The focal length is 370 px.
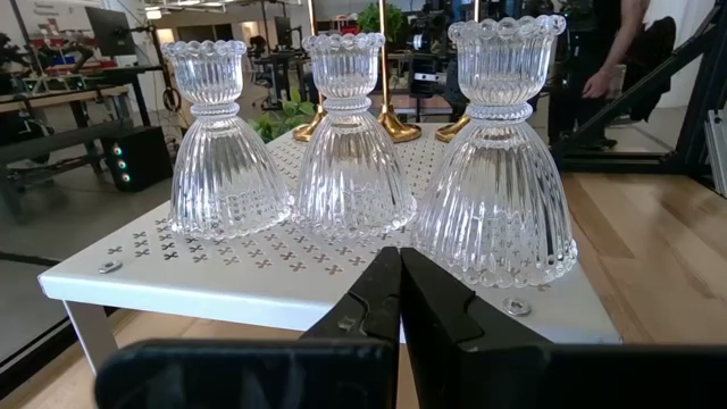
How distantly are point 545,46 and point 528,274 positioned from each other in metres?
0.085

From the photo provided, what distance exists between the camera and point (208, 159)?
18.3 cm

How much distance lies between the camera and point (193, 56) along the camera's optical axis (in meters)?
0.166

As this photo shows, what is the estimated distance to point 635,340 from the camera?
0.291 meters

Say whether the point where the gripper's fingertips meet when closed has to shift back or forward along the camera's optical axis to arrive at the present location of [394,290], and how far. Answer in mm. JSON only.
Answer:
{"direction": "back", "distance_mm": 31}

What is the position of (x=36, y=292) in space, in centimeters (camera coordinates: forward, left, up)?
(193.3, 174.8, -44.8)

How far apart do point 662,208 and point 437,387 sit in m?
0.559

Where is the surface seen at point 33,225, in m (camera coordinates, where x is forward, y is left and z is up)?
(2.628, 2.402, -0.126)

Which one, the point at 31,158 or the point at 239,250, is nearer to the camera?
the point at 239,250

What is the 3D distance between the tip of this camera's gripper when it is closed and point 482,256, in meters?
0.048

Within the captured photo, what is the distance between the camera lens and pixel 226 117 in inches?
7.30

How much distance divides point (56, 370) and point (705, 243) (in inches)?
25.76

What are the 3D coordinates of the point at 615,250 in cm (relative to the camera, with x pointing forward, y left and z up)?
(40.5, -27.7, -4.7)

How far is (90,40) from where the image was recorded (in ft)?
9.752

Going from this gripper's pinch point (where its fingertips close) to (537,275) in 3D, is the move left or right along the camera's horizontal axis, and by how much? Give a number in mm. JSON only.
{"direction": "right", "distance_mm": 54}

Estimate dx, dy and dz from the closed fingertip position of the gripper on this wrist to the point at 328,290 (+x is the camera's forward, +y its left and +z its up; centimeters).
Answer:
(3.3, 2.4, -1.3)

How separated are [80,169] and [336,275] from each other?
465.0 centimetres

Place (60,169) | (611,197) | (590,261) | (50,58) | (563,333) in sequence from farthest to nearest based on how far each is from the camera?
1. (60,169)
2. (50,58)
3. (611,197)
4. (590,261)
5. (563,333)

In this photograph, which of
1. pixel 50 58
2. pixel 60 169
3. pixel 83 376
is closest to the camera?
pixel 83 376

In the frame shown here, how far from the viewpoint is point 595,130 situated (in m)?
0.699

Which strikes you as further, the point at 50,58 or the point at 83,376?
the point at 50,58

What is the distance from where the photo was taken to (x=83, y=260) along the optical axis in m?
0.172

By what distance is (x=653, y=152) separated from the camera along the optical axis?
0.659 m

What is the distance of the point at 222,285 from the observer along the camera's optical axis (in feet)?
0.495

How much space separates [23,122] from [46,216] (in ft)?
2.570

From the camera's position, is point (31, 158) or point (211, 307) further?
point (31, 158)

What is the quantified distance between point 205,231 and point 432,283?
14.0 centimetres
